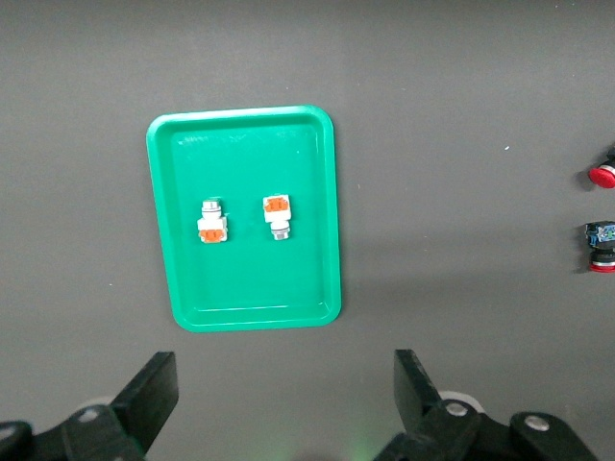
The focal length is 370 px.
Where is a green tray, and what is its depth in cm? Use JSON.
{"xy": [253, 280], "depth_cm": 59.6}
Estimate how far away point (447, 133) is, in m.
0.546
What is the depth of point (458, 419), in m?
0.101
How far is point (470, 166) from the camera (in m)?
0.557
